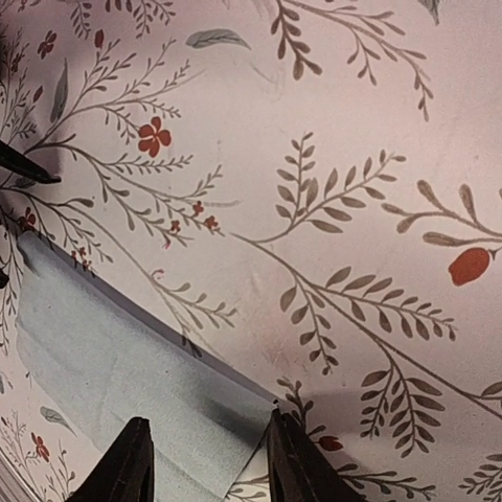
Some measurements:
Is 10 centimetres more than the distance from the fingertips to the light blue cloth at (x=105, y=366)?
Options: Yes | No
Yes
